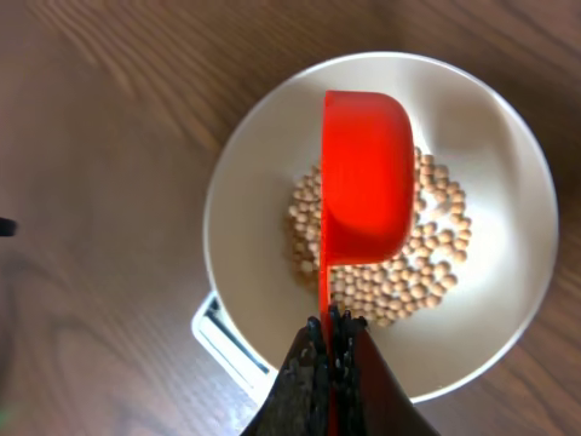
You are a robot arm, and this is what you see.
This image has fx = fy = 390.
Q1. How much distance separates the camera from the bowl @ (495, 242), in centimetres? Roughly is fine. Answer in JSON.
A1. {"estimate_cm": 20}

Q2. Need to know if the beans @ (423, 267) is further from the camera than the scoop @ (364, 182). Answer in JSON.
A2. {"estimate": true}

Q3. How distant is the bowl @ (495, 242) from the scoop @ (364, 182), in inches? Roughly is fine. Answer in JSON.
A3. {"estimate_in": 5}

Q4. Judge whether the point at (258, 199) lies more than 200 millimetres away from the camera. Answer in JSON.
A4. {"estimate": true}

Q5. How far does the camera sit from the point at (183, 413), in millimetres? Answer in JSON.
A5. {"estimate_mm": 323}

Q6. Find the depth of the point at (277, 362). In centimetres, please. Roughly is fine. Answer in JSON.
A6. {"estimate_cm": 20}

